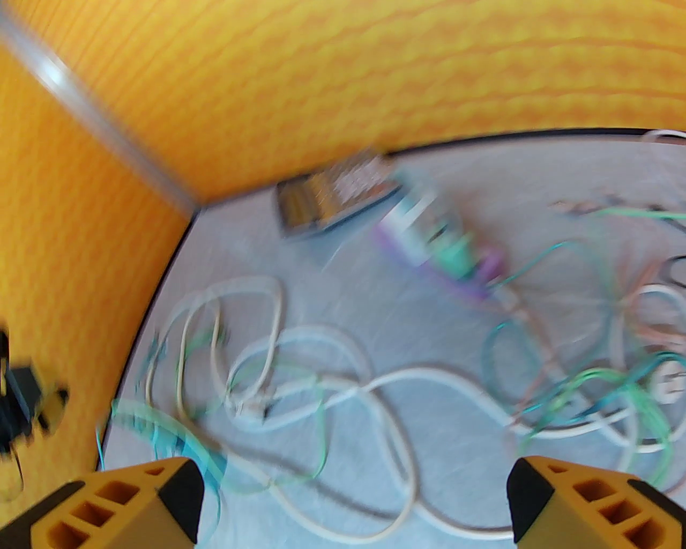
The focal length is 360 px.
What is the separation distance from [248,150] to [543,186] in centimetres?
51.6

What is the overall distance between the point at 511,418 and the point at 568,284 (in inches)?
5.48

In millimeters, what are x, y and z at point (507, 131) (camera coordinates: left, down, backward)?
(-231, -233, -436)

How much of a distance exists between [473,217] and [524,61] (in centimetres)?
22.5

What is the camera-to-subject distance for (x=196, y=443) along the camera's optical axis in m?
0.427

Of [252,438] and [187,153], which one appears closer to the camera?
[252,438]

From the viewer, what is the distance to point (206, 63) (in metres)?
0.459

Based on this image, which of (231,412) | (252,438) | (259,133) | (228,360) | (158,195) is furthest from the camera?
(158,195)

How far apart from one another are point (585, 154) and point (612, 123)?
0.282ft

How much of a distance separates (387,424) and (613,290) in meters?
0.254

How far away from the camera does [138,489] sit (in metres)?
0.064

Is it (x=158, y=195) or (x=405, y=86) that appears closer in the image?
(x=405, y=86)

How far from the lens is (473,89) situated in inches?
15.70

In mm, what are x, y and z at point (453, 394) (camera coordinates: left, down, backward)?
(-97, 91, -306)

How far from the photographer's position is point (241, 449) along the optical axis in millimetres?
388

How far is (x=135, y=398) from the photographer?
55.7 cm

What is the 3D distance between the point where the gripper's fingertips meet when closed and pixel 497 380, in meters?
0.242

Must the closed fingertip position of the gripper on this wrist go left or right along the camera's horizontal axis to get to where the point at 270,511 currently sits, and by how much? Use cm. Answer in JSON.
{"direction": "left", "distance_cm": 8.3}

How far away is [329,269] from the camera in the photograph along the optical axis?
1.537 ft

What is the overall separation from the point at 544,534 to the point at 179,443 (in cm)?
50.1

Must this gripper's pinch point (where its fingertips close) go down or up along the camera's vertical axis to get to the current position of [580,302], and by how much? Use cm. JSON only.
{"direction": "up", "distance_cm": 4.1}

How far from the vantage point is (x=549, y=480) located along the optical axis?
69mm

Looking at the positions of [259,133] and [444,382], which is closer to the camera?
[444,382]

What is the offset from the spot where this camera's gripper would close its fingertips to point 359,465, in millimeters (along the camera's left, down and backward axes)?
(-11, 113, -222)

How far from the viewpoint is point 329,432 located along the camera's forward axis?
34.7 centimetres

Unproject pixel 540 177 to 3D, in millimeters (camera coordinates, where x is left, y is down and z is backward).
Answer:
(-237, -142, -373)

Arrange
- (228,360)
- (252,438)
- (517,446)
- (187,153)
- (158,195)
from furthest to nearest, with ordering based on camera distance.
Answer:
(158,195) → (187,153) → (228,360) → (252,438) → (517,446)
